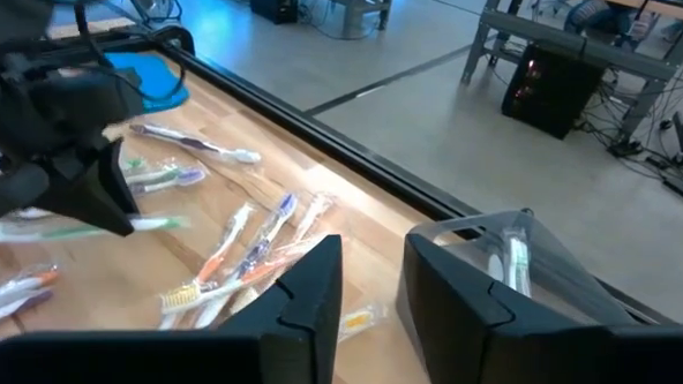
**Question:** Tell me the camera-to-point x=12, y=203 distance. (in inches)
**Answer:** Looks like 8.8 inches.

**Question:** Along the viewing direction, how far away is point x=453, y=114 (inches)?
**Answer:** 99.6 inches, roughly.

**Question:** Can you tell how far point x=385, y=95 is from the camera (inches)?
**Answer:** Maybe 102.6 inches.

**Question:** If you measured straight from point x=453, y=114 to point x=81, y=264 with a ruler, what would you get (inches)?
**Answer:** Estimated: 97.5 inches.

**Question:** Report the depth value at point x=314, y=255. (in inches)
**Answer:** The camera is 3.6 inches from point x=314, y=255.

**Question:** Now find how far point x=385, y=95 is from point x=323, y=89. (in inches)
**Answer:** 17.1 inches

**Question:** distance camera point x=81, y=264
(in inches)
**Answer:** Approximately 13.3 inches.

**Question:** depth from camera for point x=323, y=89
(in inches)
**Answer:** Roughly 100.4 inches from the viewpoint.

